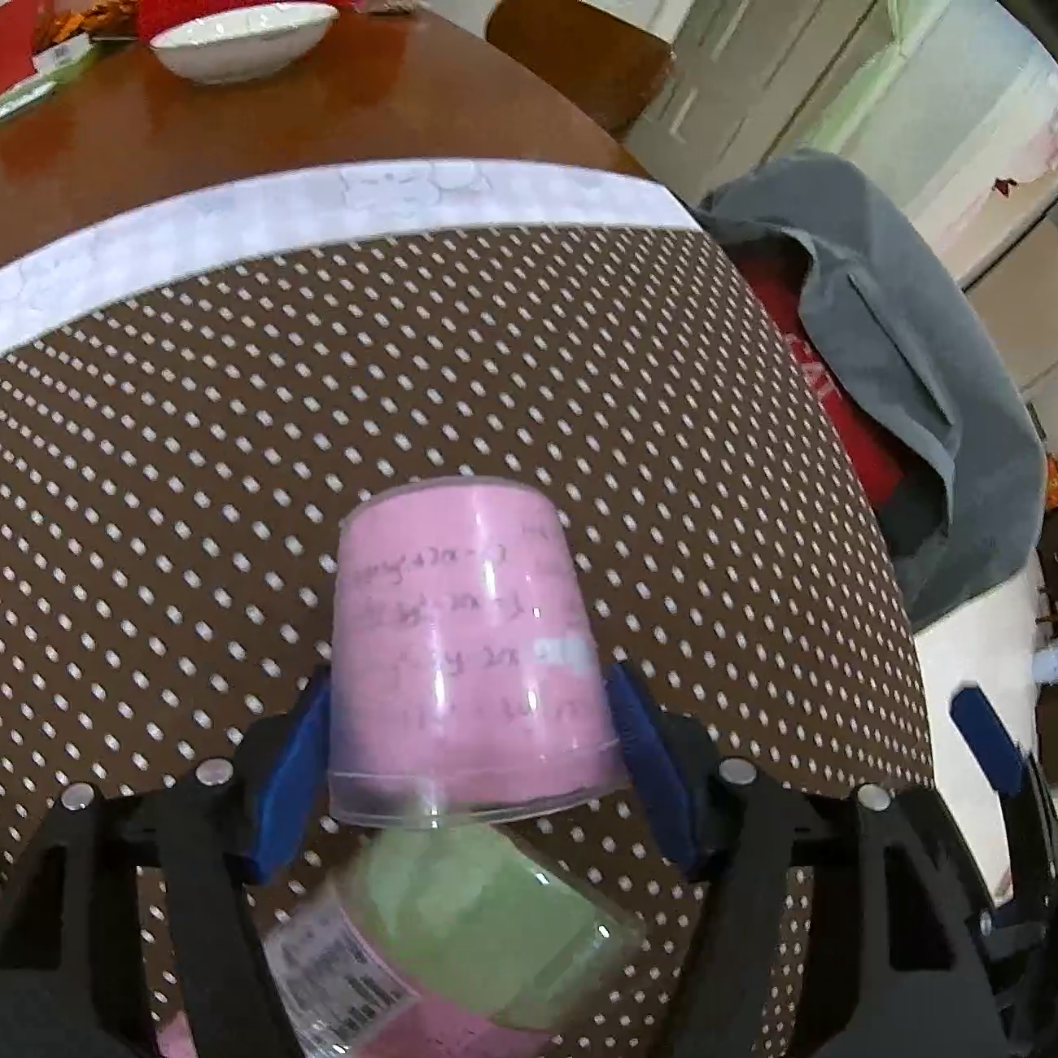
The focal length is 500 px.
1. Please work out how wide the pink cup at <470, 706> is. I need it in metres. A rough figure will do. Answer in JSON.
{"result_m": 0.05}
